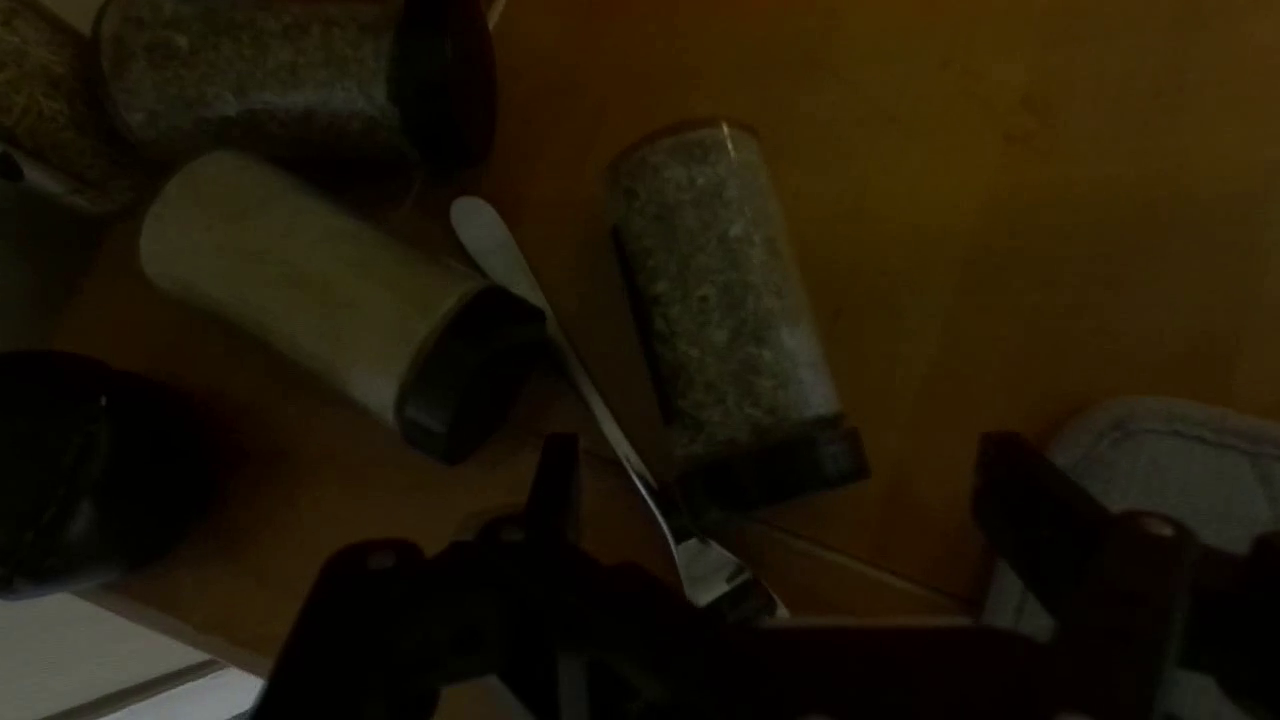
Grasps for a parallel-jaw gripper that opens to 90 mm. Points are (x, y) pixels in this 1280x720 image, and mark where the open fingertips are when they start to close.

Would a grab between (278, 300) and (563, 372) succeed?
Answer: No

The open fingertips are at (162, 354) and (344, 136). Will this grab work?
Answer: No

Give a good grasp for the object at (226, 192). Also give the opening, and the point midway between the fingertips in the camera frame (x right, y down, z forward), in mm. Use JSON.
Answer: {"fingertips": [[306, 446], [525, 229]], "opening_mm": 80, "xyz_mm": [-59, -7, 193]}

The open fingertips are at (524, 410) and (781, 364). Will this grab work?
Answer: No

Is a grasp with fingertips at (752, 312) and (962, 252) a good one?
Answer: No

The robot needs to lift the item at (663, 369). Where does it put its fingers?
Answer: [[602, 369], [836, 300]]

